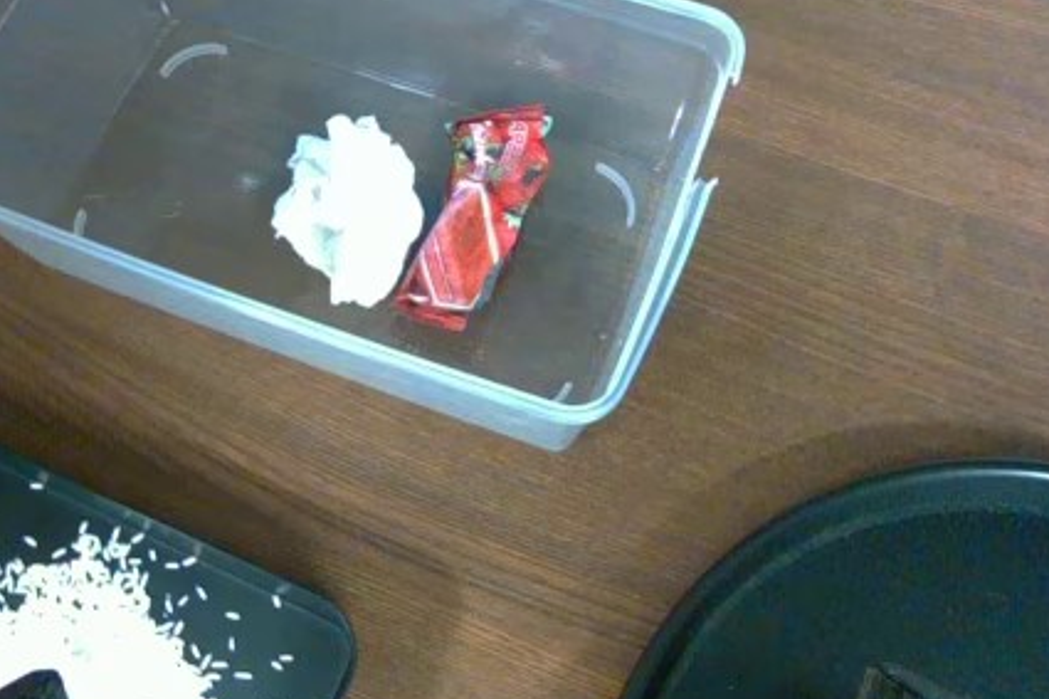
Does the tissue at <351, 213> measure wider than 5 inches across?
Nope.
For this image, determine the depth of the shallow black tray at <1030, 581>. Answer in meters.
0.351 meters.
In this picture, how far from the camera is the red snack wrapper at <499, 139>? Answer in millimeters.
394 millimeters.
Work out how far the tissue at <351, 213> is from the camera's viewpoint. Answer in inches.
14.7 inches.
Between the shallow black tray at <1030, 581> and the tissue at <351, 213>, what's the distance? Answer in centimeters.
34.7 centimeters.
